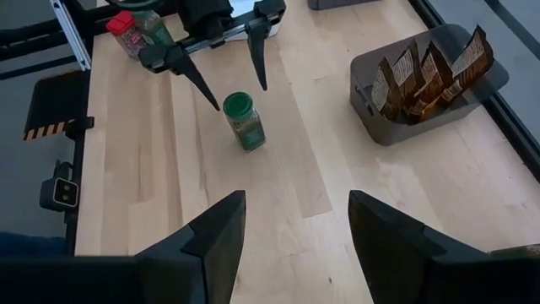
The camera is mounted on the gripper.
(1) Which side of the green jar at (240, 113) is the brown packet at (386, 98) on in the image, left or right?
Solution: right
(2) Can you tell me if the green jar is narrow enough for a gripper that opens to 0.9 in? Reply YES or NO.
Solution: NO
